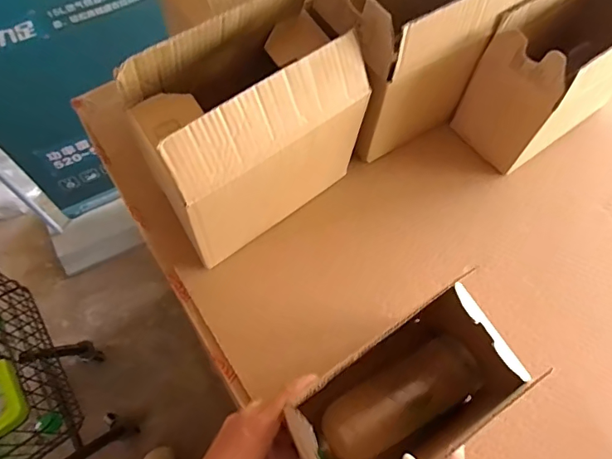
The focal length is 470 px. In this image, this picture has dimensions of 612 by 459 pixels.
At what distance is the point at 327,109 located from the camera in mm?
472

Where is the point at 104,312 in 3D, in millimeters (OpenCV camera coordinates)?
(-578, 237, 1306)

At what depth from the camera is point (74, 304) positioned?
1298 millimetres

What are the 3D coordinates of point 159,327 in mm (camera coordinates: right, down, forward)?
(-418, 279, 1304)

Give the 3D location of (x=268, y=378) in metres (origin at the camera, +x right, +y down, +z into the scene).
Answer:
(-0.042, 0.164, 0.505)

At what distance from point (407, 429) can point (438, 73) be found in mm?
384

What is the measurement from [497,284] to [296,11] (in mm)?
390

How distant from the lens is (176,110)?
47.3 centimetres

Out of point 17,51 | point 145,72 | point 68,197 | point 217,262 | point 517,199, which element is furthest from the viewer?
point 68,197

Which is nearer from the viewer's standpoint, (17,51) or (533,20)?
(533,20)

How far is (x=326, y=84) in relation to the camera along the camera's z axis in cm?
46.0

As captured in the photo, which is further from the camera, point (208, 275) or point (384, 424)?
point (208, 275)

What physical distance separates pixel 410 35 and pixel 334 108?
9.4 centimetres

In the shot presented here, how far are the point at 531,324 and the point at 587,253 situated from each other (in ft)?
0.41

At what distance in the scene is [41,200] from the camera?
55.44 inches

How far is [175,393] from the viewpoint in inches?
49.07

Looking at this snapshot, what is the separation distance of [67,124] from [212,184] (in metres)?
0.80

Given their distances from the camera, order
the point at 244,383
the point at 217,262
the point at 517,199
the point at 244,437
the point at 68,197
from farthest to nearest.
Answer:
the point at 68,197 > the point at 517,199 > the point at 217,262 > the point at 244,383 > the point at 244,437

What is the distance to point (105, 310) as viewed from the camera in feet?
4.29

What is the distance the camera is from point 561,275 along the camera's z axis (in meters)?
0.58

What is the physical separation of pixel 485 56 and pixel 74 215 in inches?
46.35

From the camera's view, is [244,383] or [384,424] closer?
[384,424]

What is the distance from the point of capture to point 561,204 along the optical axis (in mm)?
621
